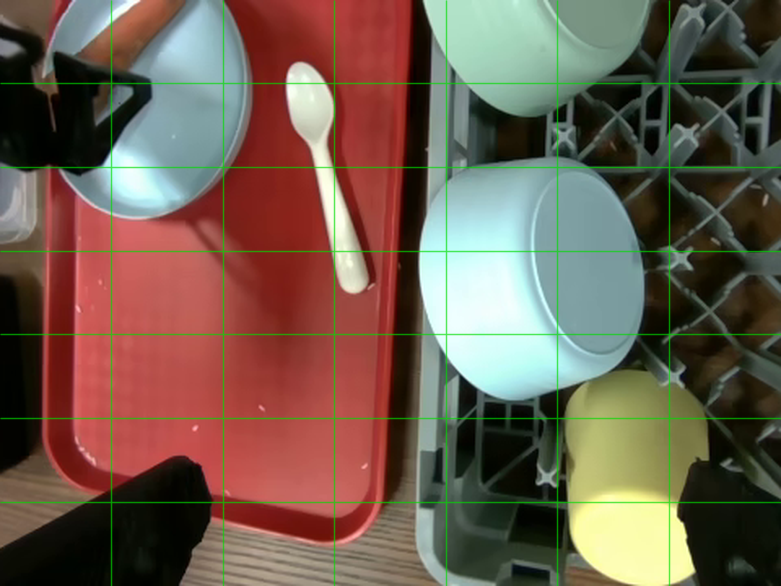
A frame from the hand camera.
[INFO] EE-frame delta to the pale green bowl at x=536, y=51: 39 millimetres right, 71 millimetres up, 171 millimetres forward.
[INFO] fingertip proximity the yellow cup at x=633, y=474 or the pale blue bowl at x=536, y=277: The pale blue bowl.
